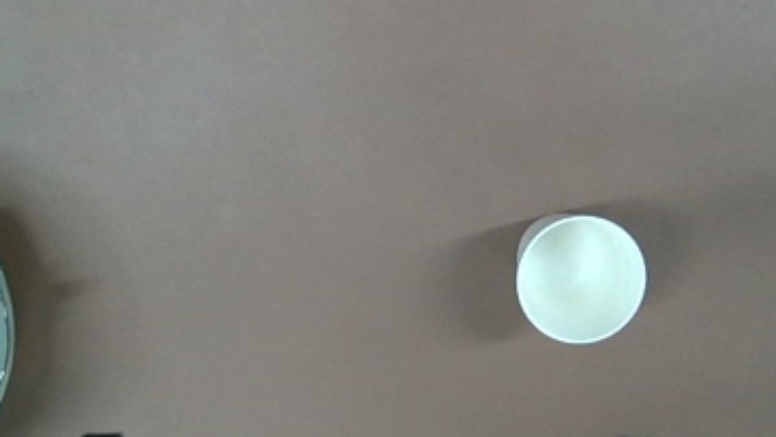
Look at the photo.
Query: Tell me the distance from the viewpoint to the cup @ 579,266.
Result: 51.7 centimetres
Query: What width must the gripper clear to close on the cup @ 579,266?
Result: 7.7 centimetres
